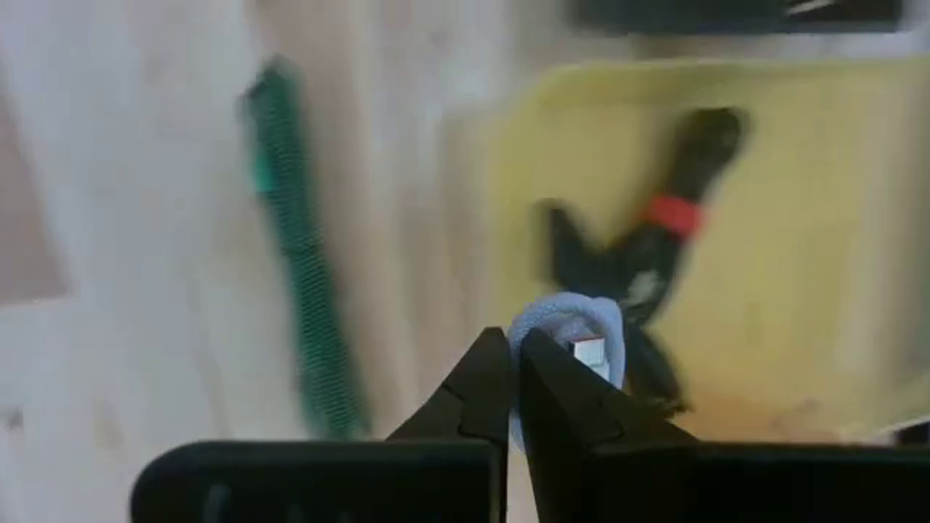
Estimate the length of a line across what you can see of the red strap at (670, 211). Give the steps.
Real span ≈ 2.5 cm
Endpoints: (651, 202), (699, 226)
Apparent span = √((699 − 651)² + (226 − 202)²) = 54 px
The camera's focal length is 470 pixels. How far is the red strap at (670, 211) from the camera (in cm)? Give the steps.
Depth = focal length × real span ÷ apparent span = 470 × 2.5 ÷ 54 = 21.8 cm
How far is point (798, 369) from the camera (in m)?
0.297
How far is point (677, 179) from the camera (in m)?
0.233
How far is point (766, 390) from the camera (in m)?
0.283
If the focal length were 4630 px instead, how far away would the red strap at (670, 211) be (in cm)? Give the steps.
Depth = focal length × real span ÷ apparent span = 4630 × 2.5 ÷ 54 = 214.4 cm
